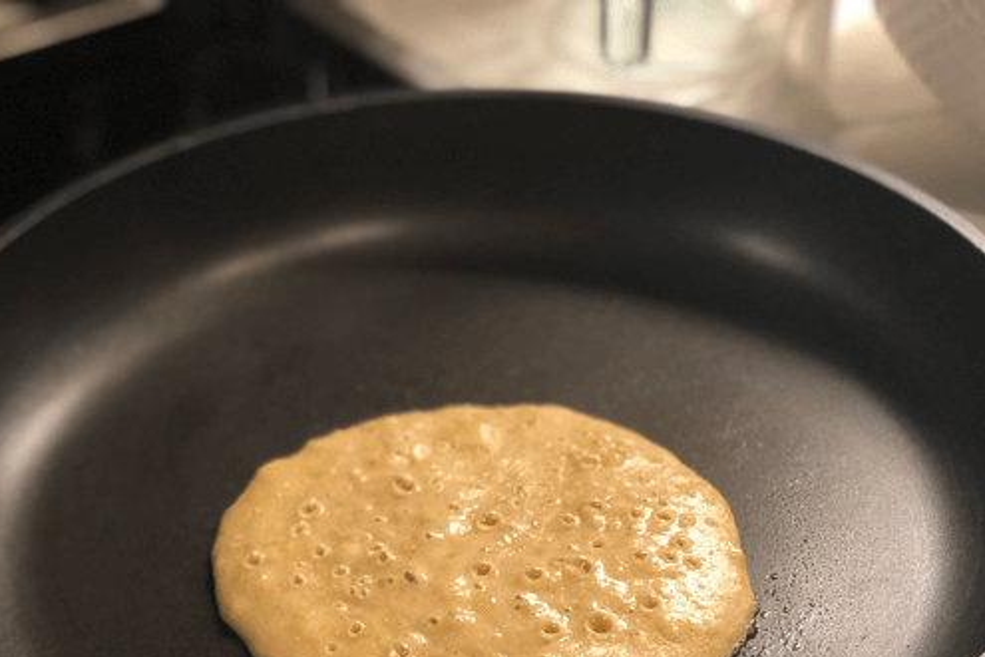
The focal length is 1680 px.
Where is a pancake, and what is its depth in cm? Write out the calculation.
Pixel: (488, 580)
Opposite edges: (213, 560), (751, 596)
Size in pixels = √((751 - 213)² + (596 - 560)²) = 539 px
Physical size ≈ 12.8 cm
Depth = focal length × physical size / size in pixels = 1680 × 12.8 / 539 = 39.9 cm
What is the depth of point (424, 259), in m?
0.51
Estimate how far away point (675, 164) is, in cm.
50.1
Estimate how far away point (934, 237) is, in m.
0.45
